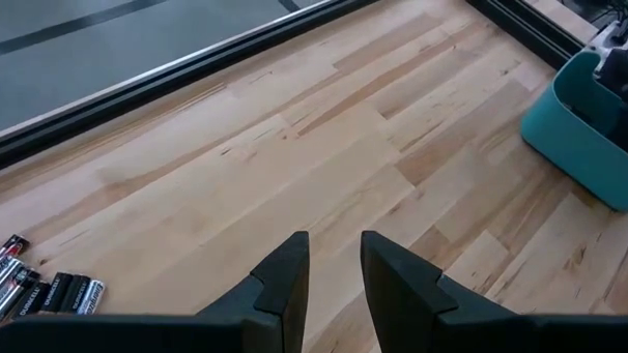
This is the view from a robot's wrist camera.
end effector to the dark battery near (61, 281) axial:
14.1 cm.
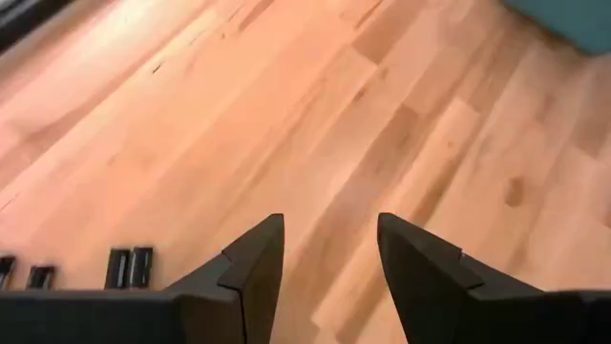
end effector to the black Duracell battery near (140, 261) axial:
11.1 cm.
